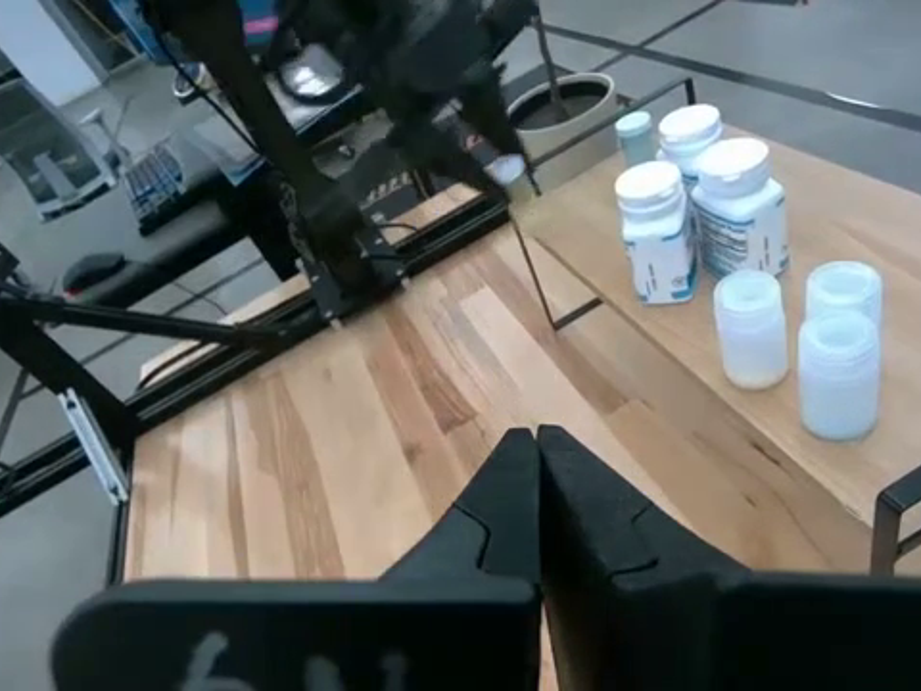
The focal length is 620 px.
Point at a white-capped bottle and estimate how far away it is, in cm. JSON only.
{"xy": [751, 315], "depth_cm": 31.3}
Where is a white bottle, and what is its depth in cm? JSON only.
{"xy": [737, 194], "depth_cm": 36.2}
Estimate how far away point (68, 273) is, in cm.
113.6
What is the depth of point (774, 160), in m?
0.48
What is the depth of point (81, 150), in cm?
358.5
